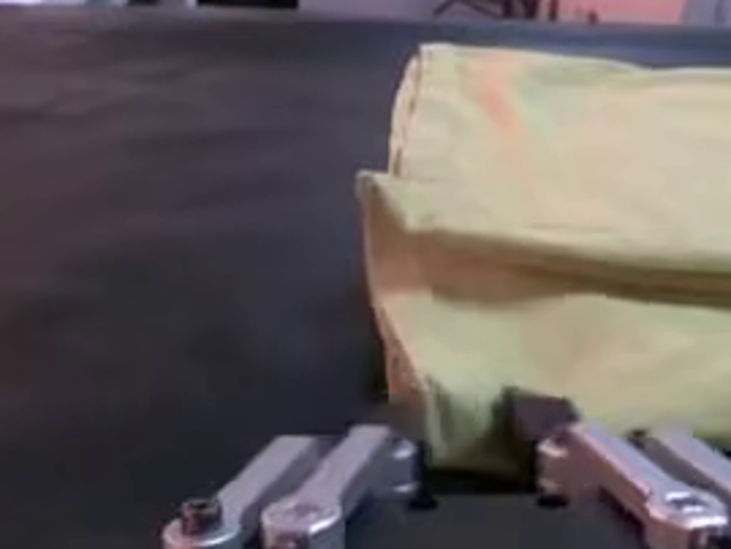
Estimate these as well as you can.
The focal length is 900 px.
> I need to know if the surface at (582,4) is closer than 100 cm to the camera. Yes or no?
No.
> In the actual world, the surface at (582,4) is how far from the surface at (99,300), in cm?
147.6 cm.
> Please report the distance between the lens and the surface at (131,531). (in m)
0.212 m.
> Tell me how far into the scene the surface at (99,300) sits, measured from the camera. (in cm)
29.2 cm.
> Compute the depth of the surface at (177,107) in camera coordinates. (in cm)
43.0 cm.
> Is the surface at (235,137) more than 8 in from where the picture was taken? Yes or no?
Yes.
